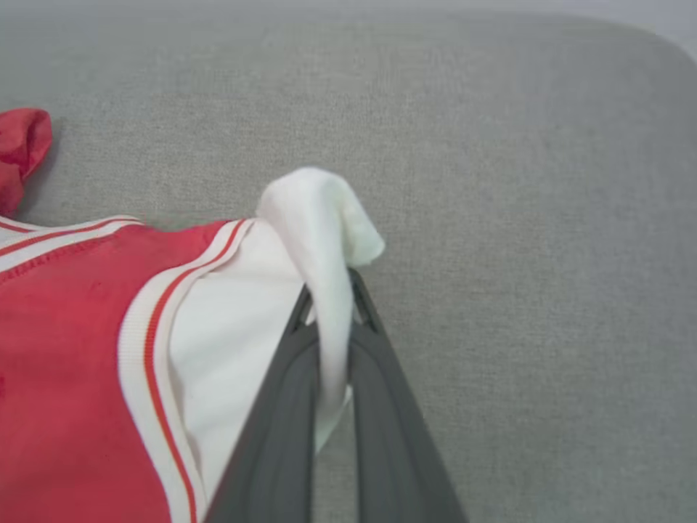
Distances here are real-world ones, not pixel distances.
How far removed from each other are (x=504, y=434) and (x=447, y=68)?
0.795 feet

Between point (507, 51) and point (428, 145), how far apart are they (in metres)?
0.12

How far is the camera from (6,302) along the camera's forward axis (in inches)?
6.43

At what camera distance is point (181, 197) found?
21.3cm

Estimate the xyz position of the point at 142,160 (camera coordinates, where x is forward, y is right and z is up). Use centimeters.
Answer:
(22.3, -13.6, 6.7)

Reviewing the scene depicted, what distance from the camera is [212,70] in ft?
0.83

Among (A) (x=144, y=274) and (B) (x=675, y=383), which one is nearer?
(A) (x=144, y=274)

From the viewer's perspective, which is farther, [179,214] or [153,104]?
[153,104]

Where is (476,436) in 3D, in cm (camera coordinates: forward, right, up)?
(18.0, 6.4, -8.8)

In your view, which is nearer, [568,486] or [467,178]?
[568,486]

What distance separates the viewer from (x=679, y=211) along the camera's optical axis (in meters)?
0.23

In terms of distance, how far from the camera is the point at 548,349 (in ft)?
0.64

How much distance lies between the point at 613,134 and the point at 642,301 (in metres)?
0.12

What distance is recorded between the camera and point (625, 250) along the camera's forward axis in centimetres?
21.5

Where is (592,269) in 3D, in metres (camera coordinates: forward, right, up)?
(0.210, 0.142, -0.004)

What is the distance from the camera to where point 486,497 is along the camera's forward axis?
173 mm

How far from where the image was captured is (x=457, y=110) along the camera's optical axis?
0.24 m

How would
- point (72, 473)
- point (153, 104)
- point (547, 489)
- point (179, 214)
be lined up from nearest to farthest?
point (72, 473)
point (547, 489)
point (179, 214)
point (153, 104)

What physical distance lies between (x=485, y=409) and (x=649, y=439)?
87 mm

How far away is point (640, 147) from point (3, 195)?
412 mm

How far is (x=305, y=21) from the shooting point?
0.28 m

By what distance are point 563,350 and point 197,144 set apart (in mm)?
252

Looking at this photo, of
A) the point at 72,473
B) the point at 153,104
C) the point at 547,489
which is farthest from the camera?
the point at 153,104
